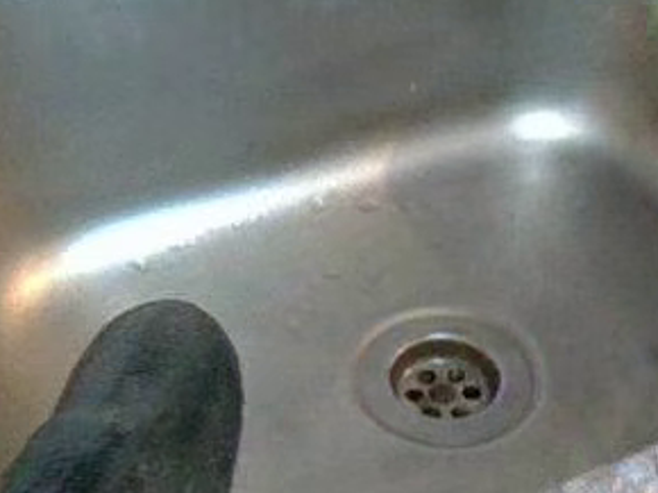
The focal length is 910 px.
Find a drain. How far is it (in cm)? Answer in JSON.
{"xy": [445, 378], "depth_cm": 42.8}
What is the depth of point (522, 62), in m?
0.518
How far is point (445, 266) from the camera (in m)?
0.477
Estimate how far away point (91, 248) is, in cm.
43.7
